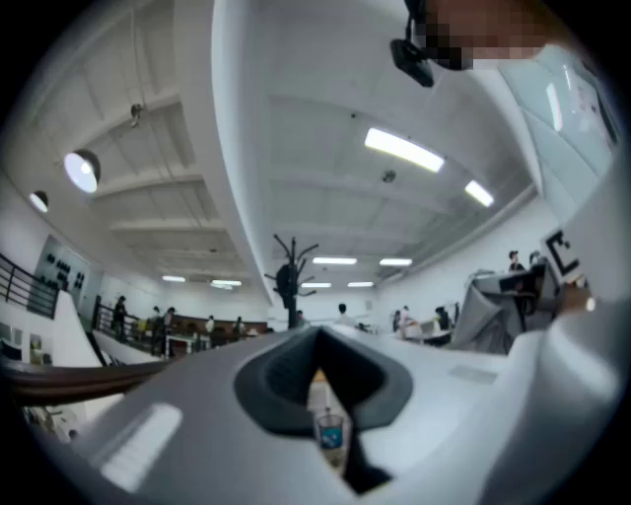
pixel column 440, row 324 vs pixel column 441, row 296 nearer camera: pixel column 440, row 324
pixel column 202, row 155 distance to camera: 2.4 feet
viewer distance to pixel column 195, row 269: 15.8 feet
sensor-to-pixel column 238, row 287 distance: 18.7 feet
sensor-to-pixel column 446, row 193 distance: 9.9 feet
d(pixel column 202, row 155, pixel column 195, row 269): 19.1 feet
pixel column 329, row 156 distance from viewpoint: 7.7 feet
